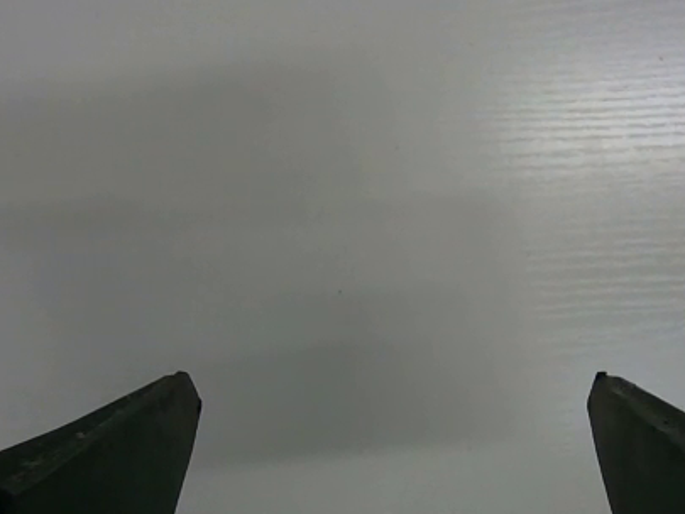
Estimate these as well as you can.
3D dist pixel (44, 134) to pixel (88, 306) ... 0.064 metres
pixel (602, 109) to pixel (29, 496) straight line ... 0.205 metres
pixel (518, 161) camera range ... 0.231 metres
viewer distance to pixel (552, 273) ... 0.236 metres
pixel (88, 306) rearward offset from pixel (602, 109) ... 0.037 metres
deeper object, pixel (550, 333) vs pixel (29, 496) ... pixel (550, 333)
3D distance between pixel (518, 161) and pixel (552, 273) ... 0.042 metres
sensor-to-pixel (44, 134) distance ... 0.251 metres
